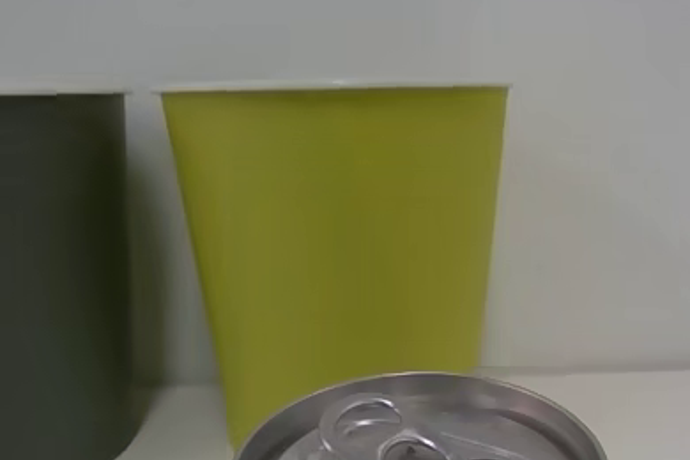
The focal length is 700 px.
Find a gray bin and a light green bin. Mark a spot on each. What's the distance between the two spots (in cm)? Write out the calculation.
Gray bin: at (62, 177), depth ≈ 36.8 cm
Light green bin: at (308, 241), depth ≈ 34.3 cm
Gap across the image ≈ 14.1 cm
Depth gap = 36.8 - 34.3 = 2.5 cm
Total distance = √(gap across the image² + depth gap²) = √(14.1² + 2.5²) = 14.3 cm
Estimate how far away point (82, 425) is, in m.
0.416
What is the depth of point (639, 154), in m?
0.519
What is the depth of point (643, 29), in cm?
48.9
